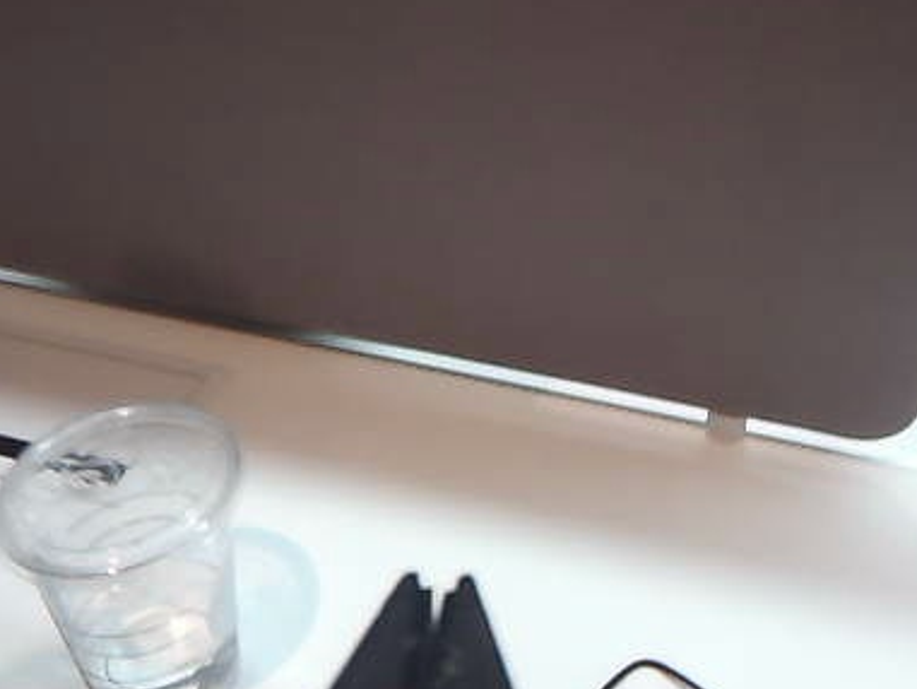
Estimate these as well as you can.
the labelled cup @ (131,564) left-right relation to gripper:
left
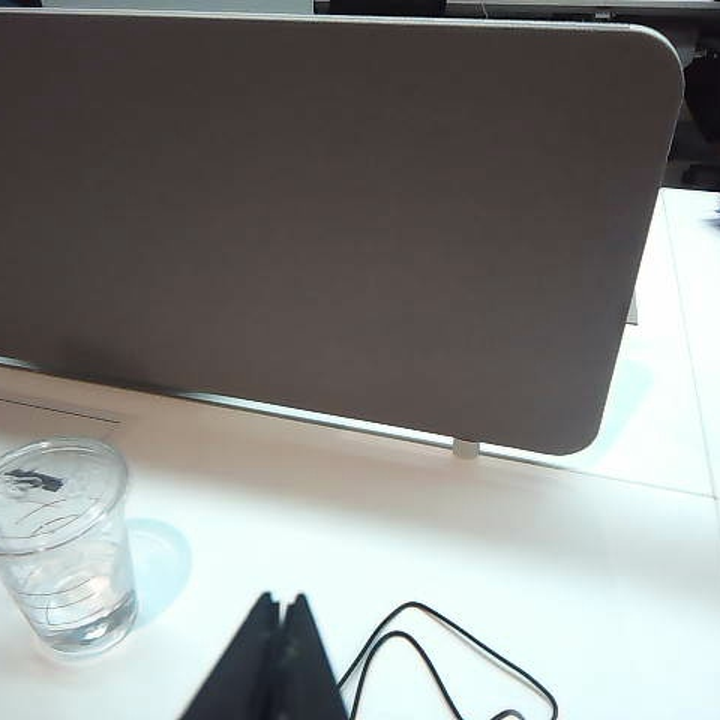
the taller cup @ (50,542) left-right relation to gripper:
left
